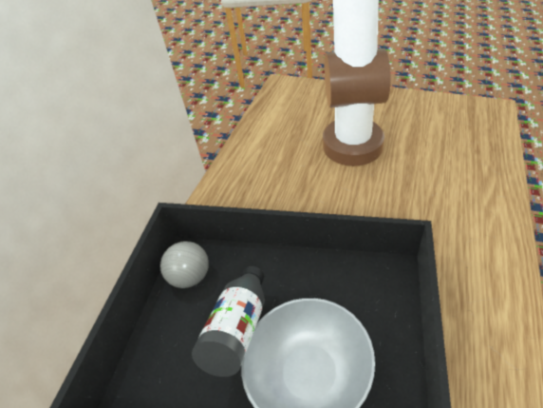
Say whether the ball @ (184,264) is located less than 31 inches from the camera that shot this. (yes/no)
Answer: yes
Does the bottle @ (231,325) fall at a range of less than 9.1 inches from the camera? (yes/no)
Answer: no
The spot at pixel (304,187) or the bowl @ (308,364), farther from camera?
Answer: the spot at pixel (304,187)
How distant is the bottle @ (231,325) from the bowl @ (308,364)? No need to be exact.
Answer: 5 inches
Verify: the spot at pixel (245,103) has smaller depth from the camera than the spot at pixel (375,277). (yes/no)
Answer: no
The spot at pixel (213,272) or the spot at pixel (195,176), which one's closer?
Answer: the spot at pixel (213,272)
